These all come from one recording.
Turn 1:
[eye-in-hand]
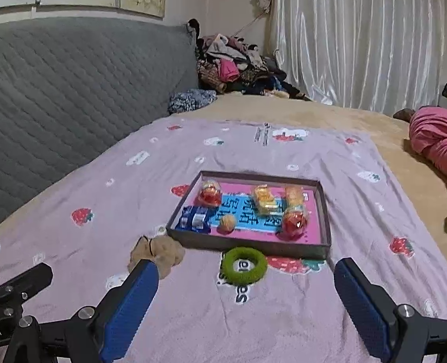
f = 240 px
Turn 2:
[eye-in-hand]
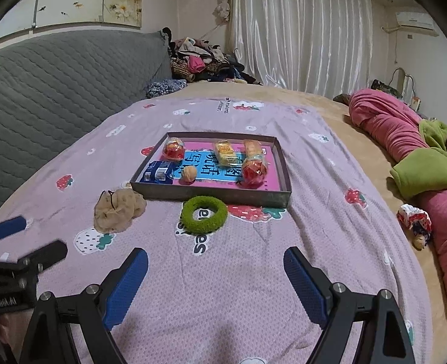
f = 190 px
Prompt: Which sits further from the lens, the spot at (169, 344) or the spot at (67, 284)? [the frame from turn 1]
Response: the spot at (67, 284)

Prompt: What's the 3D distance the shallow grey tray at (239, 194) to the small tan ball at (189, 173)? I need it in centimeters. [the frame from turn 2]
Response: 10.7 centimetres

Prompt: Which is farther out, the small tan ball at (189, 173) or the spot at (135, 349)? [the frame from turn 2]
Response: the small tan ball at (189, 173)

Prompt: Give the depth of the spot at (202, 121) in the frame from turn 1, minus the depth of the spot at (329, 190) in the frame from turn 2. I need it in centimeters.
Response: 71.3 centimetres

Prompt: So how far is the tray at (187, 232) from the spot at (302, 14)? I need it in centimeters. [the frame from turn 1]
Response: 263.8 centimetres

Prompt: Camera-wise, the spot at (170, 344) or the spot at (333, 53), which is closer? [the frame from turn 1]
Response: the spot at (170, 344)

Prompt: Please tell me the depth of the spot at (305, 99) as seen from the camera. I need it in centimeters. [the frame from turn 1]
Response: 218.0 centimetres

